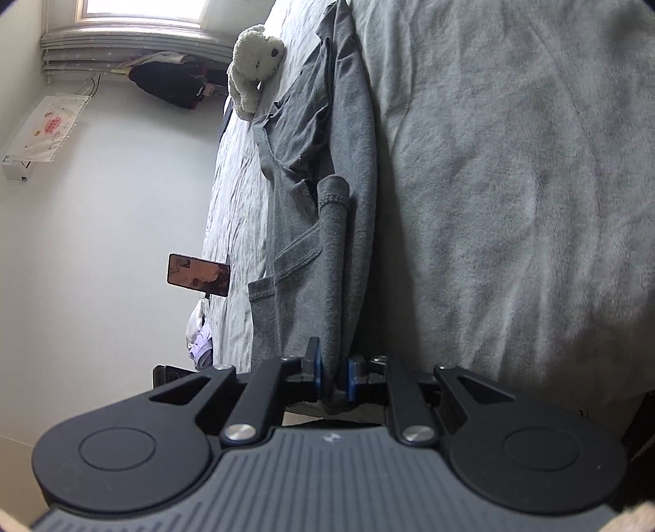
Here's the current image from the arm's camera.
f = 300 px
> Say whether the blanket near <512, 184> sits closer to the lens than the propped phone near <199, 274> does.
Yes
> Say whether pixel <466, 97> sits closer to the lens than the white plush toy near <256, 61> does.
Yes
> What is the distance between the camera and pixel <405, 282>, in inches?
6.3
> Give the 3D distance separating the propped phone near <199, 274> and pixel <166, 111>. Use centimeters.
231.7
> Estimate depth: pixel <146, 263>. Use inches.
67.5
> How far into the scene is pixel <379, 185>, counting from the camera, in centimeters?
18.5
